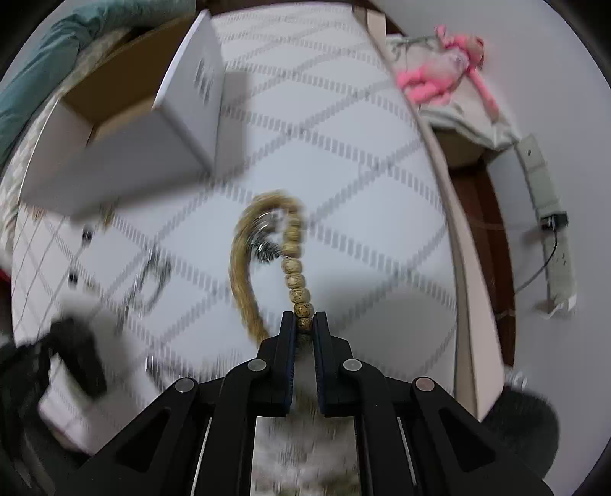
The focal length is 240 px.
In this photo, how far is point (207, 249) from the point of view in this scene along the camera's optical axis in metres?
0.13

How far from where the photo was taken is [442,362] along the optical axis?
0.391ft

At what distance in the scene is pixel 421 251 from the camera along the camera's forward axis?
128 millimetres

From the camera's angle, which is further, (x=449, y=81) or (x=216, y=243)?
(x=449, y=81)

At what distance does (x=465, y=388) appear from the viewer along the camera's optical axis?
0.12 m

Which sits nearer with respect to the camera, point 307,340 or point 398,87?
point 307,340

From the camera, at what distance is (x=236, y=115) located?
14.4cm

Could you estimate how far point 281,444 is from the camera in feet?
0.38

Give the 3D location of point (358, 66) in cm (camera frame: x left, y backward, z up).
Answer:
(-4.7, -14.9, 16.6)

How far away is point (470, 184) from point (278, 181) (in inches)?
28.36

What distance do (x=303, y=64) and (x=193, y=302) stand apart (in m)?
0.20

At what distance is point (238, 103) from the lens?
14.6 cm

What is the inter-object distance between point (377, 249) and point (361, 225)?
0.02 m

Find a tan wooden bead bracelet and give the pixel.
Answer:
(296,263)

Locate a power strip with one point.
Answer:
[544, 211]

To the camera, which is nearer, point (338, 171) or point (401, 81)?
point (338, 171)

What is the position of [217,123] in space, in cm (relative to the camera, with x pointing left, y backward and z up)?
(6.3, -14.4, 10.0)

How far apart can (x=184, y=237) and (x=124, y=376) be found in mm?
119

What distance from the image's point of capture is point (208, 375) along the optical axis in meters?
0.12

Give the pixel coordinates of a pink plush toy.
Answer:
(443, 76)
